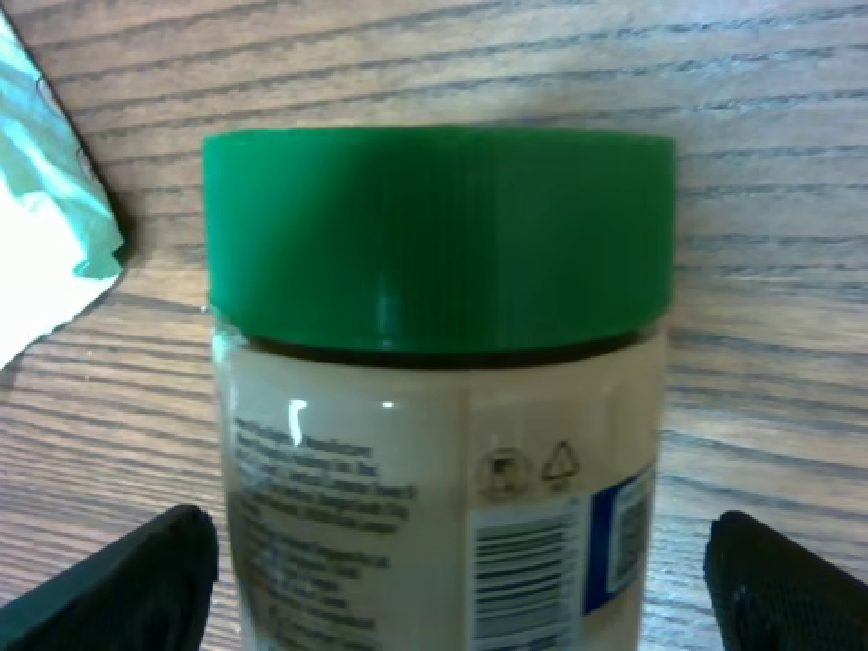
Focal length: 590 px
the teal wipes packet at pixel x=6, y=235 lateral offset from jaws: 9.5 cm left
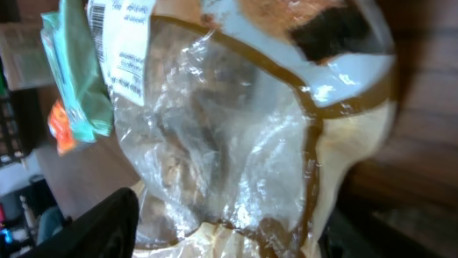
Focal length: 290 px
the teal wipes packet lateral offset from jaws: 12.1 cm left
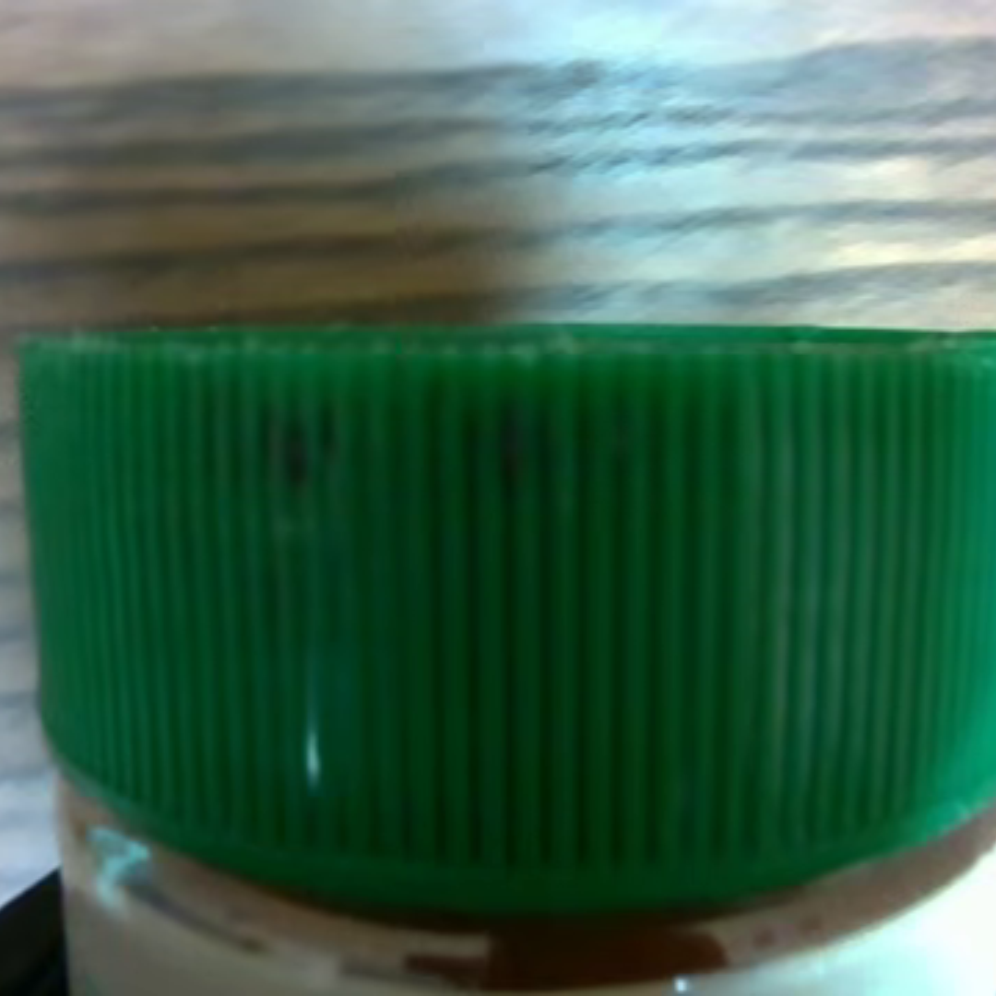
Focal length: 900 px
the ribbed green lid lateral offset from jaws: 1.1 cm left
